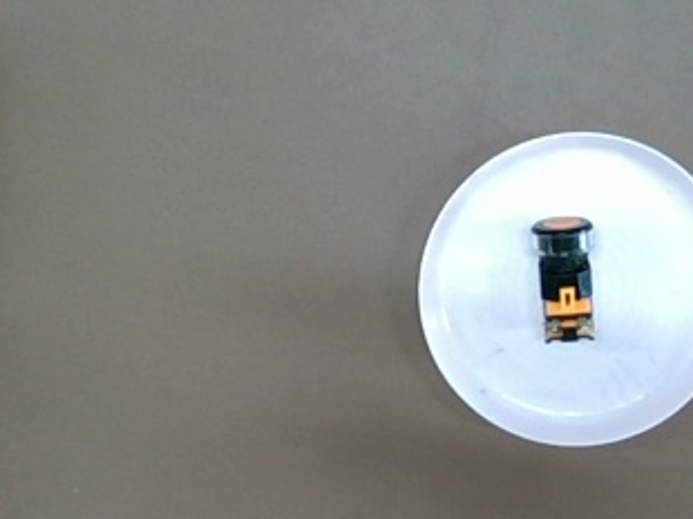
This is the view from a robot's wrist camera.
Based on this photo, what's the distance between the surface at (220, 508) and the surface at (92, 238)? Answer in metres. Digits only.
0.191
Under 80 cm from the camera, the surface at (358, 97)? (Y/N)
Y.
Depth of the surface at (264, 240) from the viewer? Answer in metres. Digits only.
0.543
